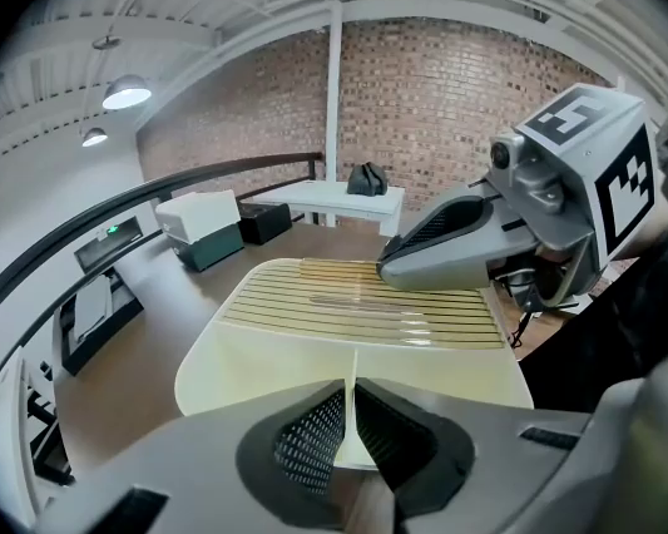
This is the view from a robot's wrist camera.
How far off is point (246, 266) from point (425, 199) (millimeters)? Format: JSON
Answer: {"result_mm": 1625}
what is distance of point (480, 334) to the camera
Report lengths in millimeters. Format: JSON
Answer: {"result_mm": 124}
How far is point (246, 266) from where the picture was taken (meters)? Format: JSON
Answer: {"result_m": 0.427}
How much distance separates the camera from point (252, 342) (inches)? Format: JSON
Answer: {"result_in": 5.8}
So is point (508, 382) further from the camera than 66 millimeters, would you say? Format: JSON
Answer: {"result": true}
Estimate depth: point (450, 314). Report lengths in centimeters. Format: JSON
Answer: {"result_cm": 14.8}
